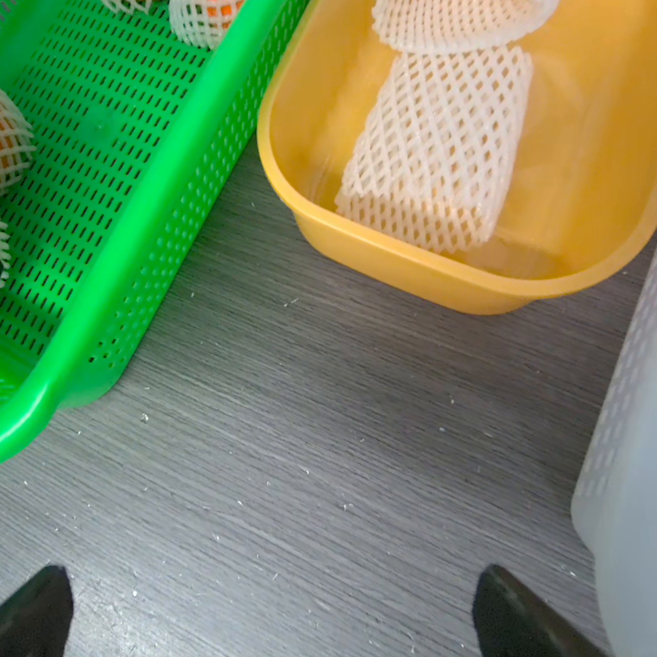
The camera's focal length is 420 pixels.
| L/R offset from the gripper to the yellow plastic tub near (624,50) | 0.191 metres to the right |
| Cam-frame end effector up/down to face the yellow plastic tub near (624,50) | Up |
